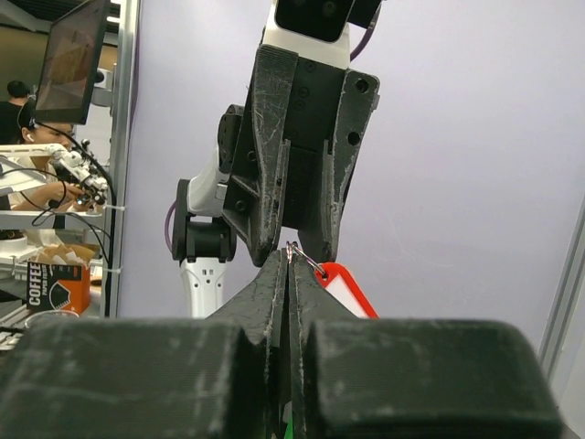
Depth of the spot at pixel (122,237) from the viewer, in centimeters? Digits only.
73.1
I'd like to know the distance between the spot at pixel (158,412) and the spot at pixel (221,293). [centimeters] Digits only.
53.4
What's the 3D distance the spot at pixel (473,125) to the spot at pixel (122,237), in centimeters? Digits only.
77.0
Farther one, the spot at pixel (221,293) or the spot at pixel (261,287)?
spot at pixel (221,293)
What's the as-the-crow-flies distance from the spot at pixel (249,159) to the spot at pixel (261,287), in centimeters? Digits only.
12.1
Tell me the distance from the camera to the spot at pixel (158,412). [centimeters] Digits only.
2.9
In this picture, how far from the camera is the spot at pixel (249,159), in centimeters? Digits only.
21.0
